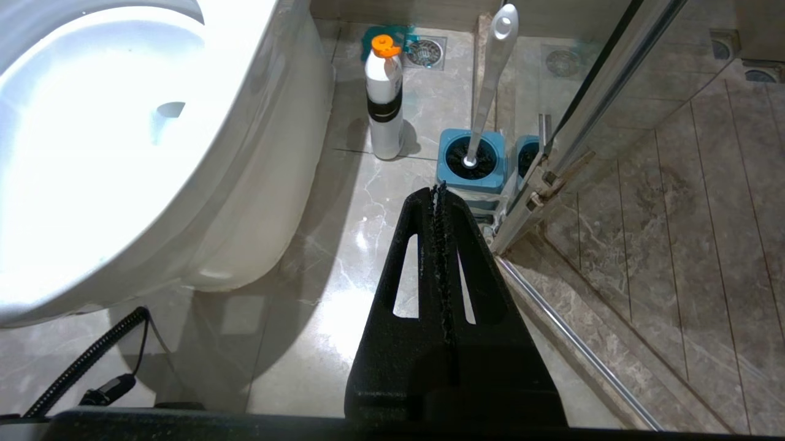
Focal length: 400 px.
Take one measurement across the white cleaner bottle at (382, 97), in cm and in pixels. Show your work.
Physical span: about 5.9 cm
Endpoints: (367, 98), (402, 96)
Span in the image = sqrt((402 - 367)^2 + (98 - 96)^2) = 35 px
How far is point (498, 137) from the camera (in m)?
0.624
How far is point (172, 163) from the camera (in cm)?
35.0
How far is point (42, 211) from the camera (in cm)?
45.0
